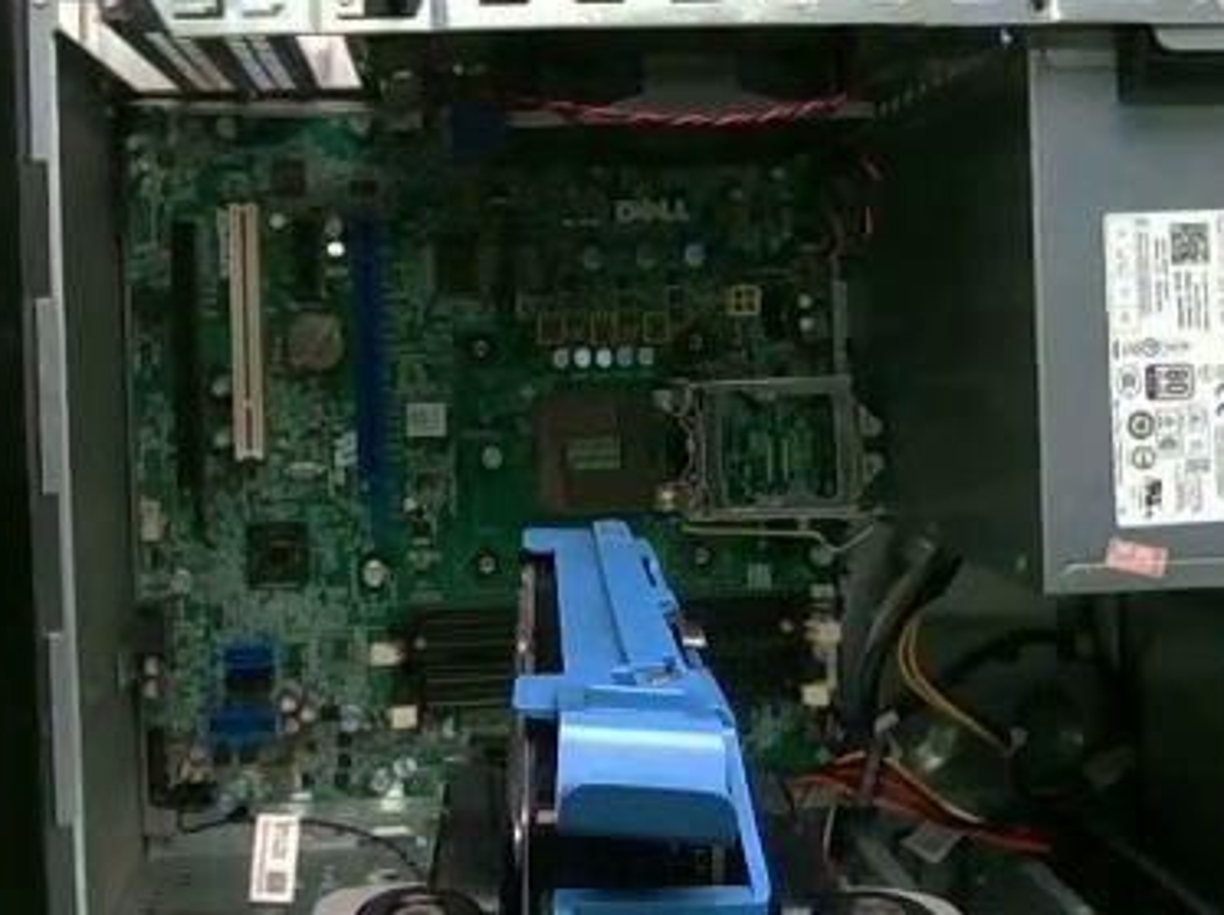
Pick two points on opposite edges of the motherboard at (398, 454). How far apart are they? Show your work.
Real size ≈ 24.7 cm
Edge pixels: (134, 460), (866, 445)
Size in pixels = √((866 − 134)² + (460 − 445)²) = 732 px
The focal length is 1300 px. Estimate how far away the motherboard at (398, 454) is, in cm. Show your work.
Distance from the camera = focal length × real size ÷ size in pixels = 1300 × 24.7 ÷ 732 = 43.9 cm
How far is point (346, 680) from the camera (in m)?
0.445
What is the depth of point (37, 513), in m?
0.290
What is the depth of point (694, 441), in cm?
44.8
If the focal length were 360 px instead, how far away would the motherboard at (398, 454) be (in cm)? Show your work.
Distance from the camera = focal length × real size ÷ size in pixels = 360 × 24.7 ÷ 732 = 12.1 cm
